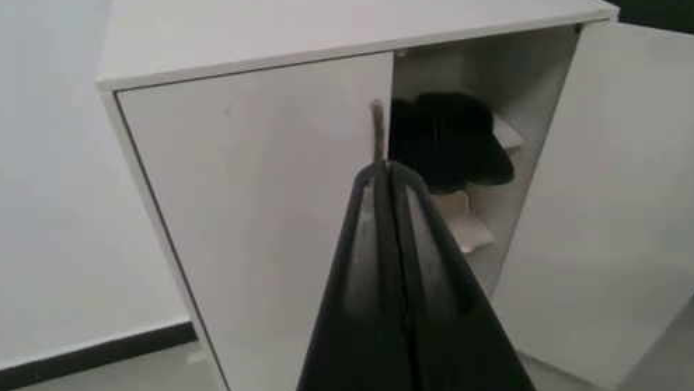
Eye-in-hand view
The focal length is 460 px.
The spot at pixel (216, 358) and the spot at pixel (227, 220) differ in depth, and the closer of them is the spot at pixel (227, 220).
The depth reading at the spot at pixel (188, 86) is 0.353 m.
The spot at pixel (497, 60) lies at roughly 0.638 m from the camera.
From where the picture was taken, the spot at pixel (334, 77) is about 0.392 m away.
